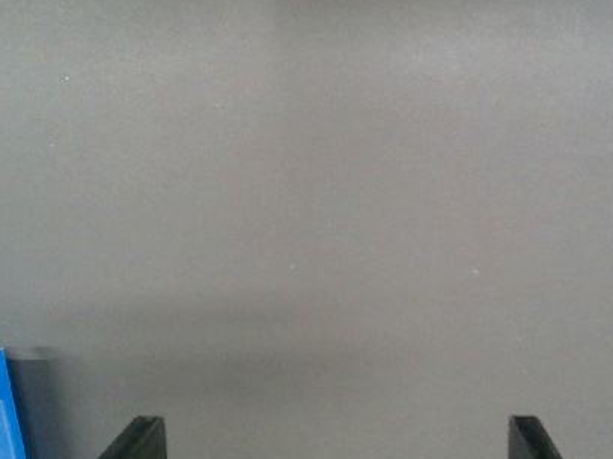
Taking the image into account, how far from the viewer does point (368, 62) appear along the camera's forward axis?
568 mm

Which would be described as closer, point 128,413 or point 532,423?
point 532,423

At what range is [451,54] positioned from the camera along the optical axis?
0.557m

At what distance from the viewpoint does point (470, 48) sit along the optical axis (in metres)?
0.553

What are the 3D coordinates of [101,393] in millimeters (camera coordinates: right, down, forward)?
(-226, 183, 670)

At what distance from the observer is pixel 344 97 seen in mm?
577

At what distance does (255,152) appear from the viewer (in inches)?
23.55

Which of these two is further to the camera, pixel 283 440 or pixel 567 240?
pixel 283 440

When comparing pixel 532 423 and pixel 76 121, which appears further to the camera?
pixel 76 121

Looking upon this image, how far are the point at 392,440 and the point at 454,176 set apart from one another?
29.8 centimetres

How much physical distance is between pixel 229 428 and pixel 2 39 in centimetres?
46.8

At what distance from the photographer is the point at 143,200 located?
62.3 centimetres

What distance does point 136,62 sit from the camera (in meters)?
0.597

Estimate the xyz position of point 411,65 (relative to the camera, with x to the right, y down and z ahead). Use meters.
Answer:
(0.103, -0.160, 0.563)

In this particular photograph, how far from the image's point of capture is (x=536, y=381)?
60.5cm

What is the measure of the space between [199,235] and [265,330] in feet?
0.403

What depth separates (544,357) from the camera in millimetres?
599

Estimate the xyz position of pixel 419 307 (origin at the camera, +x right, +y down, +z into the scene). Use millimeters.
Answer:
(119, 83, 606)

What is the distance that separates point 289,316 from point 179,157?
0.201 m

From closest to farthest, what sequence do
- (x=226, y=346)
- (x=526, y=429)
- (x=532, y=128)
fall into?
(x=526, y=429)
(x=532, y=128)
(x=226, y=346)

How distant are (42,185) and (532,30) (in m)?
0.520

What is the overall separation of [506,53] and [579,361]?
1.087 ft

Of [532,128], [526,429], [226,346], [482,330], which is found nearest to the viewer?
[526,429]
